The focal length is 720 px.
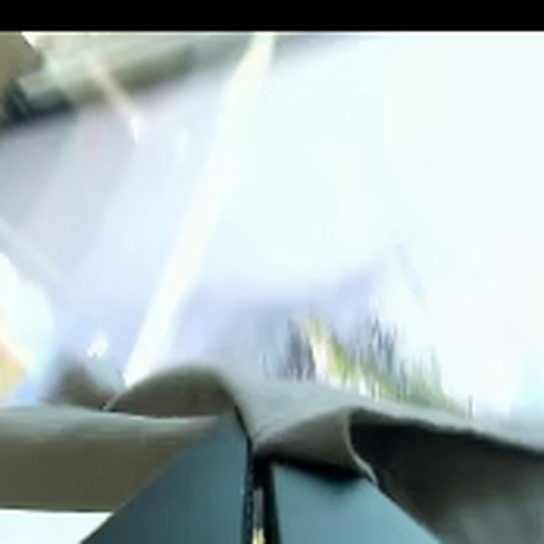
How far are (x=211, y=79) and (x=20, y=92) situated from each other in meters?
0.494

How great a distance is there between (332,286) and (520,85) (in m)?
0.295

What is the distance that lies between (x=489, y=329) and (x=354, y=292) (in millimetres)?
147

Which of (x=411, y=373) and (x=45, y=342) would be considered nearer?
(x=411, y=373)

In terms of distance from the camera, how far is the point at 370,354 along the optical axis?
67.6 cm

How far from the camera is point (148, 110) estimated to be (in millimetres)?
1164

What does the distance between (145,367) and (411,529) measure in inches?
28.49

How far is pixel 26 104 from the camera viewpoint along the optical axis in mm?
1429

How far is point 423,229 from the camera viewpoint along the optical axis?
28.83 inches

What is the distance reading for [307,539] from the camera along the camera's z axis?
3.90 inches

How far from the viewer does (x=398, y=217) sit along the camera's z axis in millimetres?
760

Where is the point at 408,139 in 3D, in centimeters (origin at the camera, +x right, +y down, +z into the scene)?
(15.1, -14.7, 82.5)

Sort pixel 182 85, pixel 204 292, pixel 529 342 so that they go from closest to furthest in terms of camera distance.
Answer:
pixel 529 342 < pixel 204 292 < pixel 182 85

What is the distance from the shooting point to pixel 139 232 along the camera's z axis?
3.183ft

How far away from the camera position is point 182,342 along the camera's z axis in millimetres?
803

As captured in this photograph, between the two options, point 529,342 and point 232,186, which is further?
point 232,186

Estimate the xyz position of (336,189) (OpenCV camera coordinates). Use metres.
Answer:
(0.073, -0.094, 0.834)

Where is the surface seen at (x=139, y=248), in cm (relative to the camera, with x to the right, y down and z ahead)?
(-17.6, -3.1, 94.9)

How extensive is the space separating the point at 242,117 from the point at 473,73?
32.1 centimetres

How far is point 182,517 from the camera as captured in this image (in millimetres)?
104

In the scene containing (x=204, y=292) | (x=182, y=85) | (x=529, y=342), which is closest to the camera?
(x=529, y=342)

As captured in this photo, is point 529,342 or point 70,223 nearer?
point 529,342

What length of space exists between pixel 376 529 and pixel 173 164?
0.964m
